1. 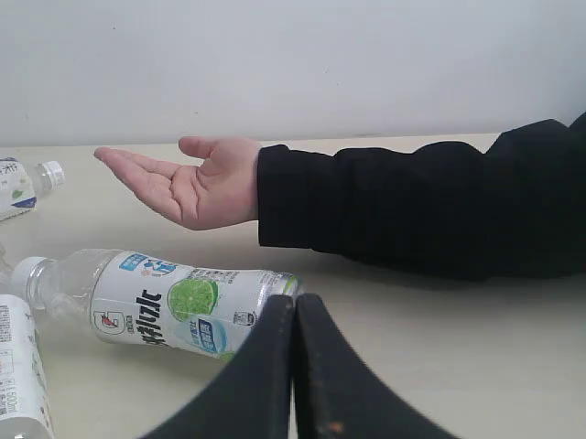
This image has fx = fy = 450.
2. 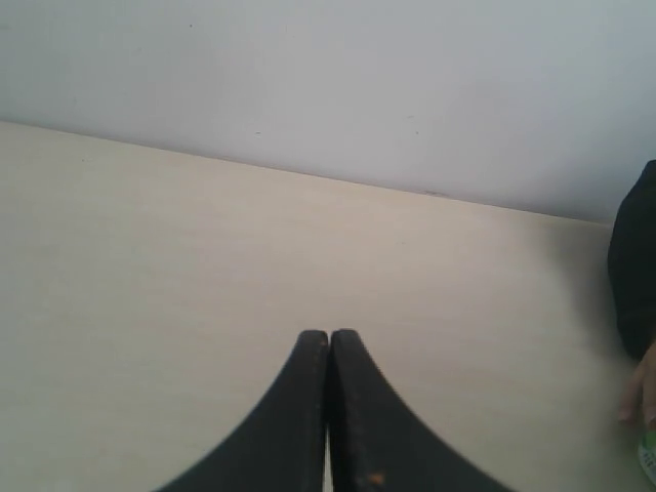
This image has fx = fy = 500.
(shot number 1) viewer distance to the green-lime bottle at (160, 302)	30.4 cm.
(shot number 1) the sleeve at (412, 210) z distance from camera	34.4 cm.
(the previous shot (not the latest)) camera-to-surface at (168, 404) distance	30.9 cm.
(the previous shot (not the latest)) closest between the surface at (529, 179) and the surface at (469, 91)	The surface at (529, 179).
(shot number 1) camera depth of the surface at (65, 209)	52.0 cm.
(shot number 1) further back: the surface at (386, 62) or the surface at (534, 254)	The surface at (386, 62).
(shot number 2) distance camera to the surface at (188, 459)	30.5 cm.
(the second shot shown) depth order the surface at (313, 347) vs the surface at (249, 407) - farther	The surface at (249, 407).
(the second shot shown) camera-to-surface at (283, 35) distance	59.8 cm.
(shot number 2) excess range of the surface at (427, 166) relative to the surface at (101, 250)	22.1 cm.
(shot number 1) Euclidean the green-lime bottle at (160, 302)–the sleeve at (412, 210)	19.4 cm.
